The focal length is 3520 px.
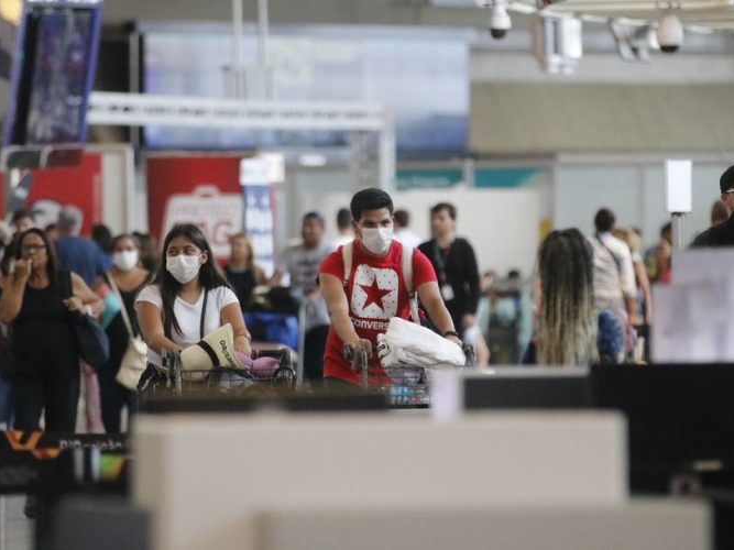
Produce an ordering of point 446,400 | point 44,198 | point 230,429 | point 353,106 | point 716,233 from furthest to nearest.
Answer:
point 353,106 → point 44,198 → point 716,233 → point 446,400 → point 230,429

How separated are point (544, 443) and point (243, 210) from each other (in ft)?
103

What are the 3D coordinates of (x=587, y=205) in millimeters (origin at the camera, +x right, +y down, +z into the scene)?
(3253, -1033, 52036)

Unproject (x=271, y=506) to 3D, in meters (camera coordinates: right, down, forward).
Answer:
(-0.16, 0.38, 5.84)

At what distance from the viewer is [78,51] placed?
26.1m

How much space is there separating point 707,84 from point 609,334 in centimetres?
3871

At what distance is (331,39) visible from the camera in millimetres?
51141

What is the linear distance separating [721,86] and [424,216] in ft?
47.7

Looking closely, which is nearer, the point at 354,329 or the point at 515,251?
the point at 354,329

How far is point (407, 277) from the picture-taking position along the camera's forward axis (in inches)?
575

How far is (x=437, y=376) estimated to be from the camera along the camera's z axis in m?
7.84

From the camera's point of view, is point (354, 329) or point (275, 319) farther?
point (275, 319)

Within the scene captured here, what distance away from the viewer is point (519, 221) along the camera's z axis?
45010 mm

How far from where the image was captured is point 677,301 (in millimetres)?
8278

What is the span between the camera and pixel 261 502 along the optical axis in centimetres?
582

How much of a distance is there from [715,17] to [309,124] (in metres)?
13.7

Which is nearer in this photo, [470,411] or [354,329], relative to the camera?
[470,411]

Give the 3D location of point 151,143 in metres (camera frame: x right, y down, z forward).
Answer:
(-3.01, -1.84, 49.13)

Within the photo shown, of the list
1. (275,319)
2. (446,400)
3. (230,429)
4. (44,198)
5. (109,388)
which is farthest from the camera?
(44,198)

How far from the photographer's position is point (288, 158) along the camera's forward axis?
168ft

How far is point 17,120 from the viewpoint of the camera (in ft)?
85.0

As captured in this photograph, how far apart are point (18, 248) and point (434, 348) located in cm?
523

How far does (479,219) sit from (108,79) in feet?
25.6
